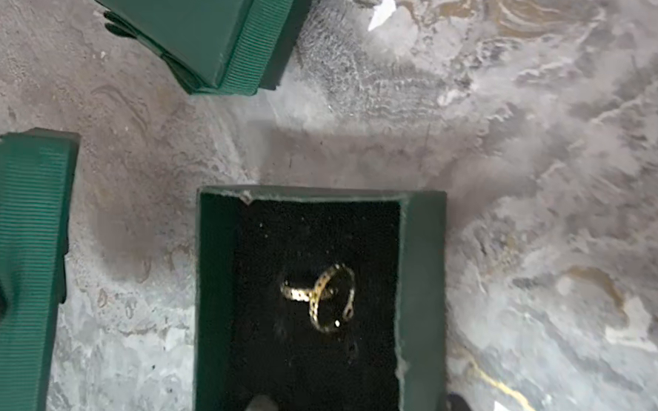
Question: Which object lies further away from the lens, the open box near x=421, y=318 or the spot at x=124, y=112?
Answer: spot at x=124, y=112

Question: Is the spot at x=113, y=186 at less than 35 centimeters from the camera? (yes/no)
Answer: yes

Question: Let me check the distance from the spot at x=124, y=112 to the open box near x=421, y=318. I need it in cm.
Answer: 17.8

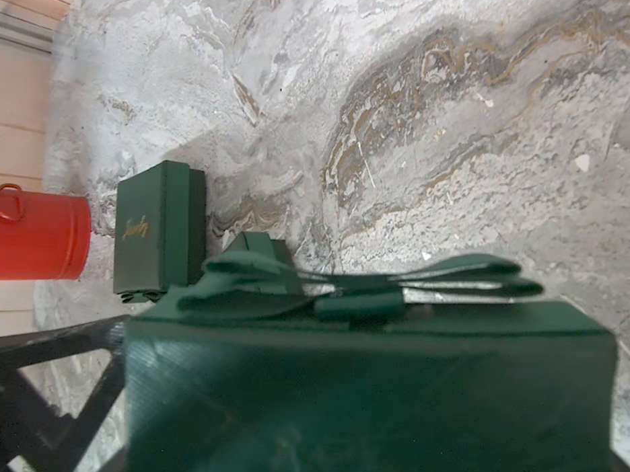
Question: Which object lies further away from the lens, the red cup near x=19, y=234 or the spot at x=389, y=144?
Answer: red cup near x=19, y=234

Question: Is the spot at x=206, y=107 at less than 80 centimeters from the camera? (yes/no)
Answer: yes

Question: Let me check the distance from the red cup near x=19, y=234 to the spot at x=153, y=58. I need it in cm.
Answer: 21.5

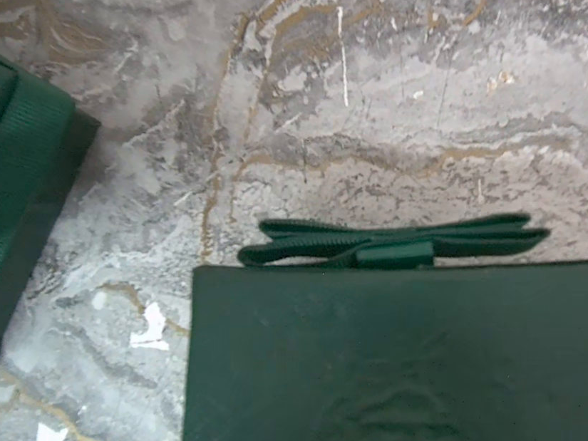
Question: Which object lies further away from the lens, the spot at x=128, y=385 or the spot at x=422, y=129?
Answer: spot at x=128, y=385

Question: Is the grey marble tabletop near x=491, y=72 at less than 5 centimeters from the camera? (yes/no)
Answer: no

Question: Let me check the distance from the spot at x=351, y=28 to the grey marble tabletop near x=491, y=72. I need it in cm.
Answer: 4.3

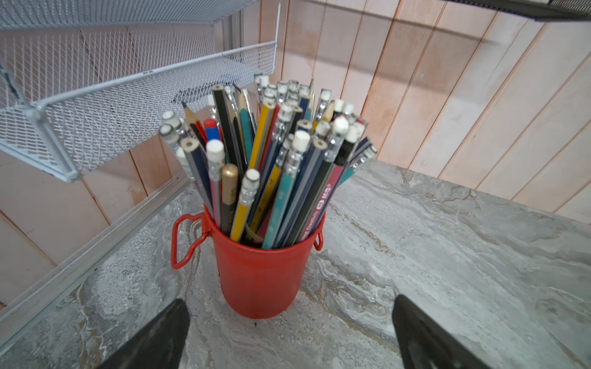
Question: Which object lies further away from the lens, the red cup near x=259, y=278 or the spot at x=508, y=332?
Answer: spot at x=508, y=332

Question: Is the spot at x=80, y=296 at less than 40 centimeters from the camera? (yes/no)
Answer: yes

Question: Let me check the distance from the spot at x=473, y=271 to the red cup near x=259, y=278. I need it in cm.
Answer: 29.8

